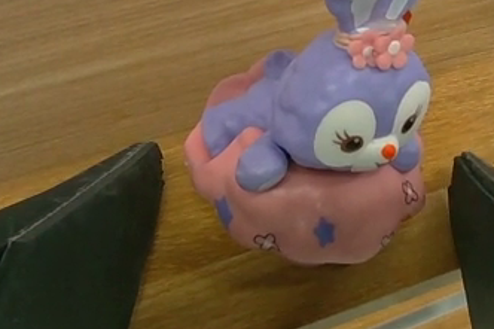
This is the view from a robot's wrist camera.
Of two statements, 'the purple bunny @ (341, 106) is left of the centre' and 'the purple bunny is right of the centre', which is true, the second or the first?
Answer: the second
For someone facing the lens head-on, which arm, right or left, could reach the purple bunny without crossing their body?
Answer: left
